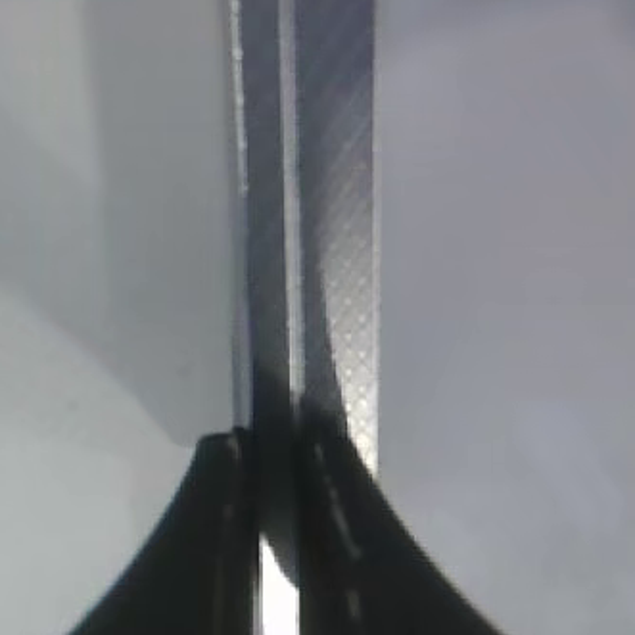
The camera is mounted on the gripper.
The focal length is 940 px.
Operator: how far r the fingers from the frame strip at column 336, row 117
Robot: 5.4 centimetres
